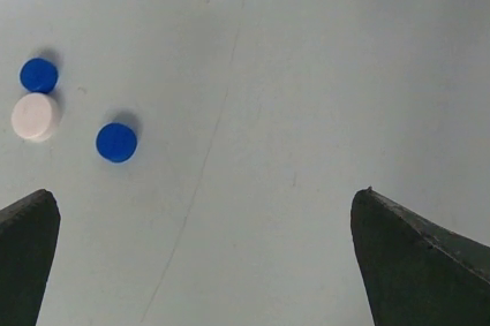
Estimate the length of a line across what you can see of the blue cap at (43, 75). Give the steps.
Real span ≈ 3.3 cm
Edges: (20, 75), (58, 75)
Span in the image = 58 − 20 = 38 px
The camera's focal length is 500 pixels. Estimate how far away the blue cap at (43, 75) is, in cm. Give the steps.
Distance from the camera = focal length × real span / span in the image = 500 × 3.3 / 38 = 43.4 cm
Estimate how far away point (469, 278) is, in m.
0.081
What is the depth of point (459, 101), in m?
0.336
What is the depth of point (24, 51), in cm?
43.8
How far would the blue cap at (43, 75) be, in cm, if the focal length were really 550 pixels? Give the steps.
Distance from the camera = focal length × real span / span in the image = 550 × 3.3 / 38 = 47.8 cm
